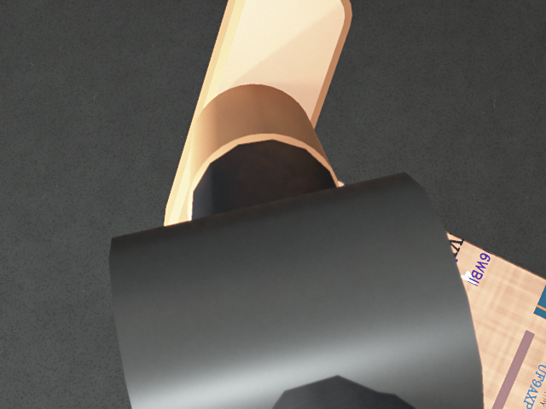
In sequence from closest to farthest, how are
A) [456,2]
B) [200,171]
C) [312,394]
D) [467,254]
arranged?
[312,394], [200,171], [467,254], [456,2]

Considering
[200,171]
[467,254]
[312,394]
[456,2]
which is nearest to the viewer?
[312,394]

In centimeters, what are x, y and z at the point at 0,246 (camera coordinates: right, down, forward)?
(-43.7, 6.8, 138.0)

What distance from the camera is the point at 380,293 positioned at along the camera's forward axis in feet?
0.462

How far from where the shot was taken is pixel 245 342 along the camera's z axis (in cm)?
13.8

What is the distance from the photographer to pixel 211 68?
0.310 metres

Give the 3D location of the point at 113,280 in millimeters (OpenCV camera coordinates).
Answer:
(-27, 13, 145)

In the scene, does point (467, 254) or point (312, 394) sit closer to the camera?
point (312, 394)

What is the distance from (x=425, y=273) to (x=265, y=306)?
0.088 ft

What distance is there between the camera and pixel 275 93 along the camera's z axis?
27.7 cm

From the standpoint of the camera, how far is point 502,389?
2.015 ft

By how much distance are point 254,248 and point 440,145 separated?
132.2 centimetres

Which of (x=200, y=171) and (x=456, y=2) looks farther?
(x=456, y=2)

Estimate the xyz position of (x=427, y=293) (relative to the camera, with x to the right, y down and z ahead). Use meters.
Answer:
(0.025, 0.015, 0.141)

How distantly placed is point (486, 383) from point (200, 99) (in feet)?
1.251

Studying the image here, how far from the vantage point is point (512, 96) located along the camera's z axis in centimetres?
146.7

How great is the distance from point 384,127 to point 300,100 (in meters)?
1.175

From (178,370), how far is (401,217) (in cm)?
4.6

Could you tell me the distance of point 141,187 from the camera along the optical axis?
1414 mm

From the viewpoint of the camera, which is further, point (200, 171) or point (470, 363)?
point (200, 171)

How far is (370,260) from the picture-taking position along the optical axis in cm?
14.3

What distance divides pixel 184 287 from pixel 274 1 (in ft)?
0.524

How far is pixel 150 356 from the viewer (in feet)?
0.451
